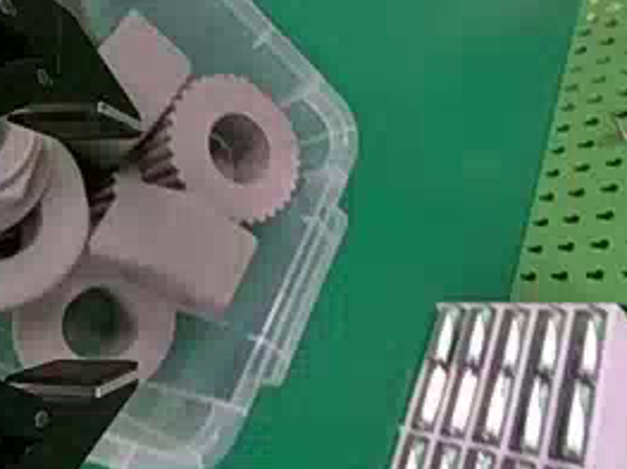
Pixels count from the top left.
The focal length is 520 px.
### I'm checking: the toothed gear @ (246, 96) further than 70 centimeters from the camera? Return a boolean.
false

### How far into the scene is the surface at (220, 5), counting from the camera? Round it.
34 centimeters

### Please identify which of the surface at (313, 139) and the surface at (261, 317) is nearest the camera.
the surface at (261, 317)

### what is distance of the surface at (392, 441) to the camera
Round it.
58 centimeters

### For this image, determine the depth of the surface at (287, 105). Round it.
40 centimeters

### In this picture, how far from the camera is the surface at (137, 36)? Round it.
34 centimeters

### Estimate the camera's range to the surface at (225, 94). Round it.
36 centimeters

